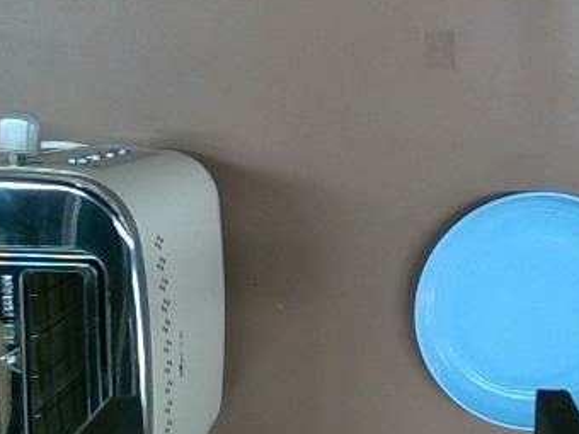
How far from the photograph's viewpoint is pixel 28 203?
389mm

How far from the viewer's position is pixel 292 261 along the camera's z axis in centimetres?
56.1

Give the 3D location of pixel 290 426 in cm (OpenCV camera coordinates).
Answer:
(0.3, 17.9, 58.9)

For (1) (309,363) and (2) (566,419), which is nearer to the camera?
(2) (566,419)

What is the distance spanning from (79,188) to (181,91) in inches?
7.38

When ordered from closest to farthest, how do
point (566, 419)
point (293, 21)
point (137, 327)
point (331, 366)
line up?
point (566, 419)
point (137, 327)
point (293, 21)
point (331, 366)

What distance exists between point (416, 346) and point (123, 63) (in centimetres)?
33.6

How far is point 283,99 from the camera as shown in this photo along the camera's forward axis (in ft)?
1.761

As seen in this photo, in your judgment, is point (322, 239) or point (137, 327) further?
point (322, 239)

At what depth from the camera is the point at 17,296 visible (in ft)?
1.319

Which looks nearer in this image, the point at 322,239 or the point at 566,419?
the point at 566,419

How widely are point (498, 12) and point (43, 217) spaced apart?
35.6 centimetres

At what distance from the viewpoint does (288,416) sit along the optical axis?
0.587 meters

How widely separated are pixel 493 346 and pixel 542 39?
254mm

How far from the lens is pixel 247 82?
539 mm

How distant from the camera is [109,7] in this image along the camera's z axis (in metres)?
0.546

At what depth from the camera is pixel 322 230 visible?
0.552 m

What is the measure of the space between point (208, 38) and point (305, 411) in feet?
1.062

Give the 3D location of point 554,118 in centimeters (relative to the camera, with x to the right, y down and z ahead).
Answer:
(21.2, -7.9, 50.3)

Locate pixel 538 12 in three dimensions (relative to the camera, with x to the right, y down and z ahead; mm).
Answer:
(196, -161, 490)

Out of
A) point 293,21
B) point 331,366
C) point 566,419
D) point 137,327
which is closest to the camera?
point 566,419

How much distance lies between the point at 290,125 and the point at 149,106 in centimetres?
11.7

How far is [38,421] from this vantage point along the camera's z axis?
43.1 centimetres
